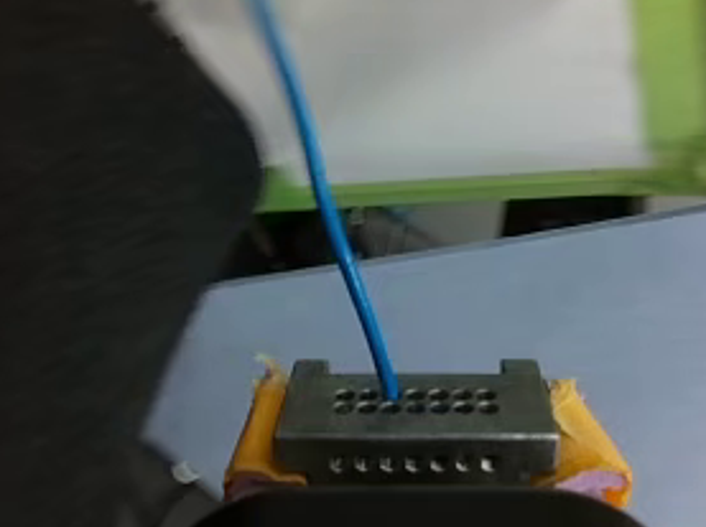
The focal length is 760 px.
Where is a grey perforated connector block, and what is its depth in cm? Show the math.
Pixel: (467, 431)
Edges: (281, 422), (551, 422)
Apparent size = 551 − 281 = 270 px
Physical size ≈ 3.9 cm
Distance from the camera = focal length × physical size ÷ apparent size = 760 × 3.9 ÷ 270 = 11.0 cm
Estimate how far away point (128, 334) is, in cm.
45.8
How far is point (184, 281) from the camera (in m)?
0.501
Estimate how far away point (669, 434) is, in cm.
62.2
